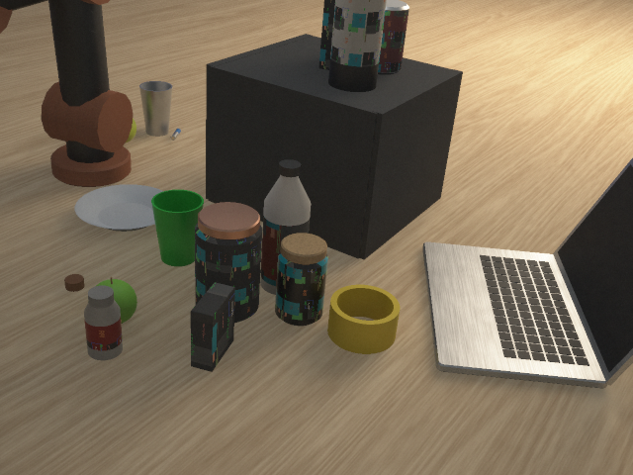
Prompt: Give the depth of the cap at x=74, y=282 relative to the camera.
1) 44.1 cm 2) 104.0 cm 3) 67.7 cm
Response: 2

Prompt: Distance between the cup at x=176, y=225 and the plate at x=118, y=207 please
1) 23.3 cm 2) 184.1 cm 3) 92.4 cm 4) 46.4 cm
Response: 1

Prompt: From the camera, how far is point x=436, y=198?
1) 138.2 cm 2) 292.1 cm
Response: 1

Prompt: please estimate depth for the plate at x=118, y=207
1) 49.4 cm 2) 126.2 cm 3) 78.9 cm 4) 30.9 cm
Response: 2

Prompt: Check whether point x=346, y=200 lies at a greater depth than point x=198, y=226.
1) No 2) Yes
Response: 2

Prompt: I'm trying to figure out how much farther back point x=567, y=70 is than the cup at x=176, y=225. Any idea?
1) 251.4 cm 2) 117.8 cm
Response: 2

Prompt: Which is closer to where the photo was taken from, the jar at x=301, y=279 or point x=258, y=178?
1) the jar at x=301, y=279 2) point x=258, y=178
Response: 1

